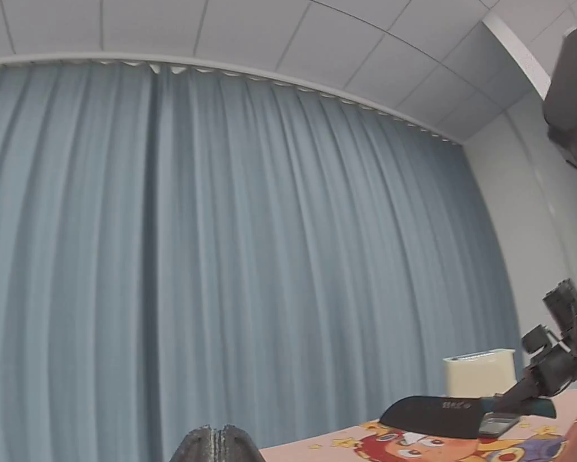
Query: Figure out the depth difference between the spot at pixel column 474, row 213 and the closer spot at pixel column 348, row 362
Result: Looks like 1.32m.
